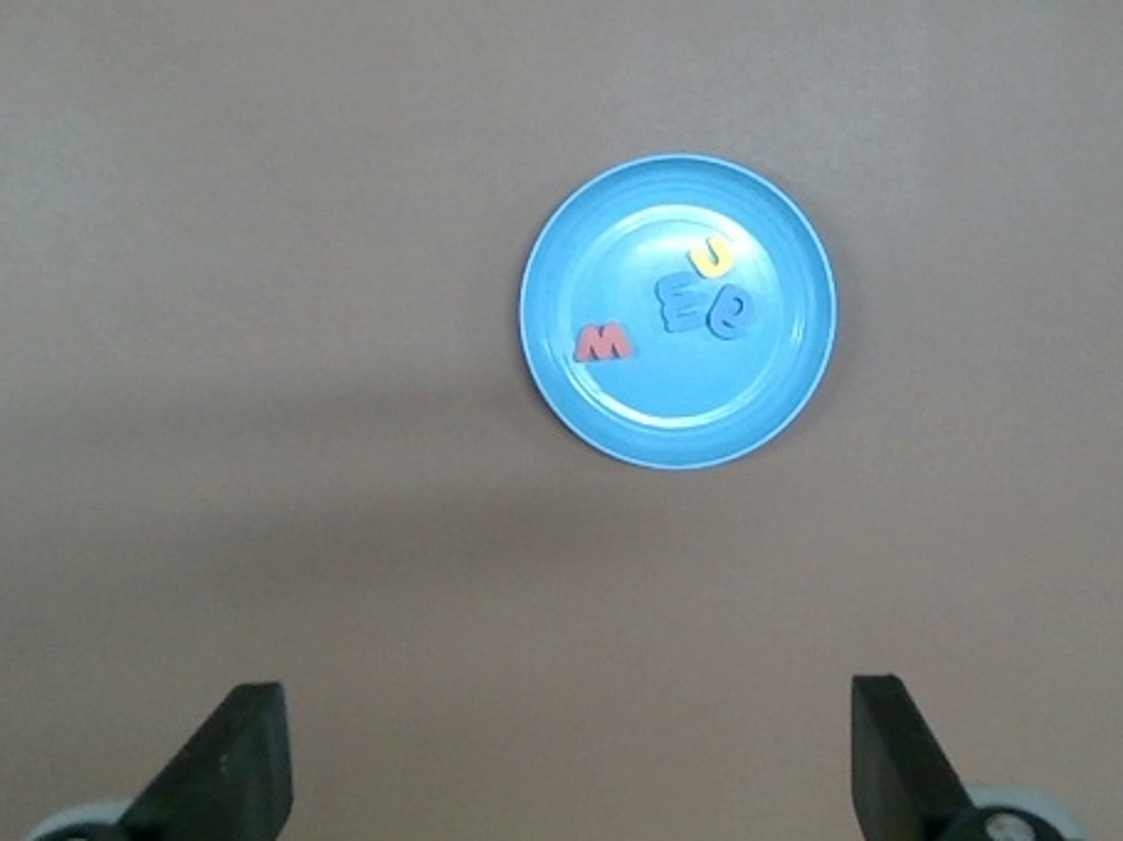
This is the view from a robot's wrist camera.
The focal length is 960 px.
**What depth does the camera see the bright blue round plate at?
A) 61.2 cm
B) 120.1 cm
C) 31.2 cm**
A)

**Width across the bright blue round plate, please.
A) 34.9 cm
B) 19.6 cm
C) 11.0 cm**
B)

